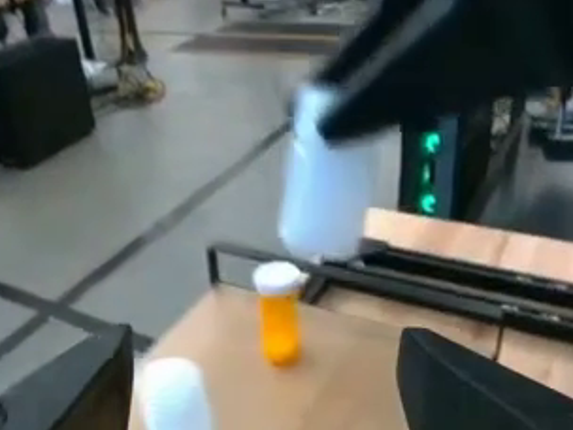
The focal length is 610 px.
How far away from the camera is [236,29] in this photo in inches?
214.47

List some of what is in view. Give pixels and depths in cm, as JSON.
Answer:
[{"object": "white bottle", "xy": [178, 419], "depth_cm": 28.0}]

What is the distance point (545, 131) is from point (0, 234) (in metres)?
2.33

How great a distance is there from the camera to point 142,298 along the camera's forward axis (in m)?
2.11

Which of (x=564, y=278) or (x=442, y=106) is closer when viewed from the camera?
(x=442, y=106)

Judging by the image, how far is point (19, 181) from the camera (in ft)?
10.02

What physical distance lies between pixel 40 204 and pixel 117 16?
2.30 meters

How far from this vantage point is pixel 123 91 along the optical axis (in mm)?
4072

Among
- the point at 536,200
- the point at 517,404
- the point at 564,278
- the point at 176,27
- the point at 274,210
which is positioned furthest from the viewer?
the point at 176,27

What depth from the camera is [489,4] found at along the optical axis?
20.9cm

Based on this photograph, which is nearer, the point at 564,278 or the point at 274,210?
the point at 564,278

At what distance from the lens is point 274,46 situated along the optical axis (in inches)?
196.65

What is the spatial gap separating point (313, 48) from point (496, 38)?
4789 millimetres

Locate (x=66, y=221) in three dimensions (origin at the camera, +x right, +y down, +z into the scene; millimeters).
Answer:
(-988, 30, 2657)

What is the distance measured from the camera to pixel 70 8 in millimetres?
4758

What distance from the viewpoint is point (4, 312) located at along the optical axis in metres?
2.08

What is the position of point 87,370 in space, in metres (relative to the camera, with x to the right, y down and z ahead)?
(-0.028, 0.022, 0.081)

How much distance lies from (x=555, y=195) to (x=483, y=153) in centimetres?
37.3
